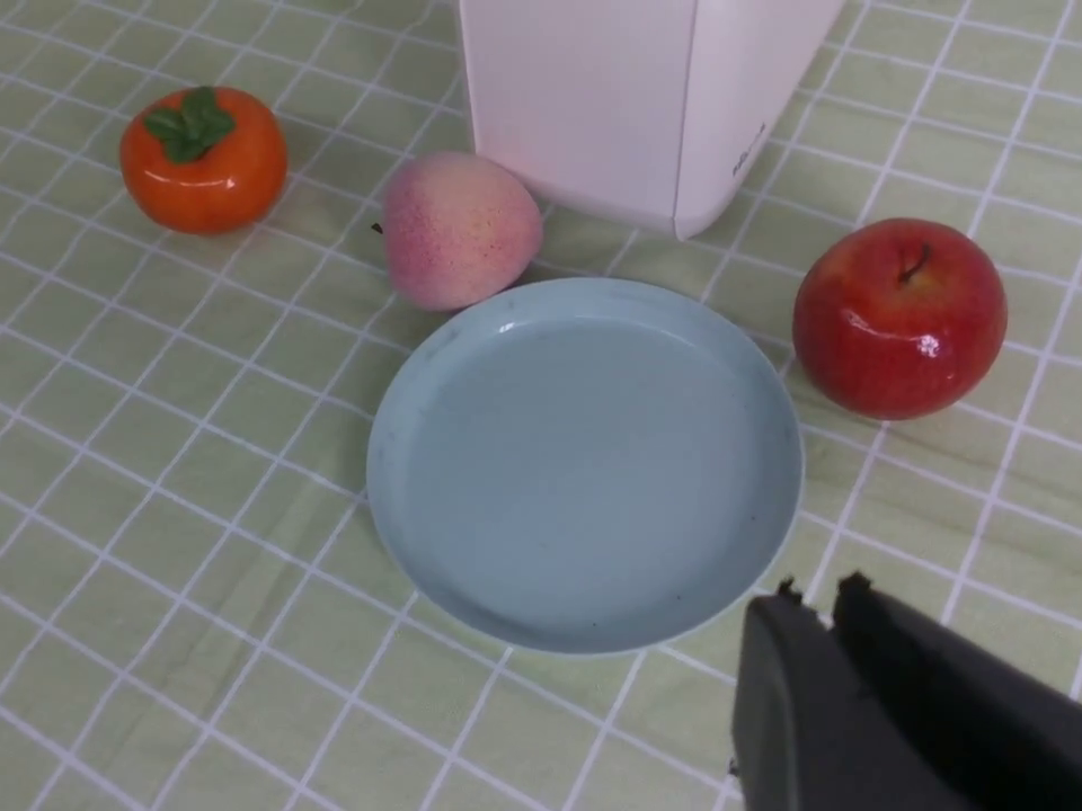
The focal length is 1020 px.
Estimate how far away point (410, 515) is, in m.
0.461
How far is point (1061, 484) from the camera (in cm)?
41.7
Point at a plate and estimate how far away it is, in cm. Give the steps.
Location: (587, 471)
Opposite edges: (367, 455), (803, 478)
Size in pixels = sqrt((803 - 367)^2 + (478 - 455)^2) = 437 px
Real size: about 18.8 cm
Depth = focal length * real size / size in pixels = 1020 * 18.8 / 437 = 43.9 cm
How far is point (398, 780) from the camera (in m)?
0.407
